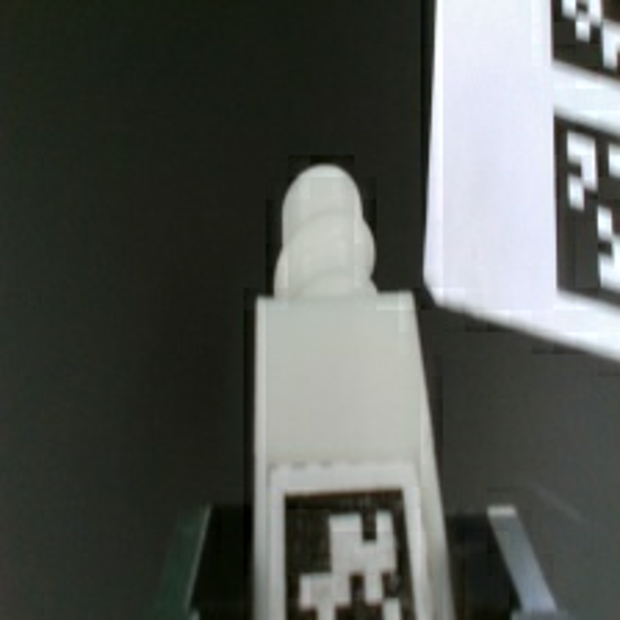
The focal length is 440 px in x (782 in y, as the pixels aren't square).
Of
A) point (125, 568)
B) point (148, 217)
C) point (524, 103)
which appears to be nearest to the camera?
point (125, 568)

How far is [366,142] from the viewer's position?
175mm

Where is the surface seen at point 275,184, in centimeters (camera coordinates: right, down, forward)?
(-1.5, -2.6, 16.9)

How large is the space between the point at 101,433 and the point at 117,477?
0.034 ft

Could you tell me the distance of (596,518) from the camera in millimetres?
157

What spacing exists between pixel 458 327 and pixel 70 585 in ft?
0.464

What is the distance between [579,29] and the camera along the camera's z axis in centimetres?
19.7

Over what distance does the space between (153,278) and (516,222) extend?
0.141 metres

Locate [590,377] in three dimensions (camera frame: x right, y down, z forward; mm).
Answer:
(105, 16, 167)

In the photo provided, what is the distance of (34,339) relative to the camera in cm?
15.0

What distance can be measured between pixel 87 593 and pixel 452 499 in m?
0.122

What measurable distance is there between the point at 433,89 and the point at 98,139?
0.133 metres

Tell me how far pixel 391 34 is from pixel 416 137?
0.094 feet

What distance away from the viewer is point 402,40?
0.186 metres

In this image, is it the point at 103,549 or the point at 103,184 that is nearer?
the point at 103,549

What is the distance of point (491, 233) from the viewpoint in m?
0.174

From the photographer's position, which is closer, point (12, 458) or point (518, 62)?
point (12, 458)

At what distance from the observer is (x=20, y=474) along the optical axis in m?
0.142

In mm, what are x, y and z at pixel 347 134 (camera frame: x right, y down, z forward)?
(13, -39, 175)

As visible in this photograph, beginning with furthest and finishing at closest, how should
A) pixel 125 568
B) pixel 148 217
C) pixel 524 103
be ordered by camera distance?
1. pixel 524 103
2. pixel 148 217
3. pixel 125 568

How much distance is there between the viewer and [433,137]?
17.9 cm

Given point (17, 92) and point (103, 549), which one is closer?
point (103, 549)

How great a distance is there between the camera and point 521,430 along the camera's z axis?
0.161m
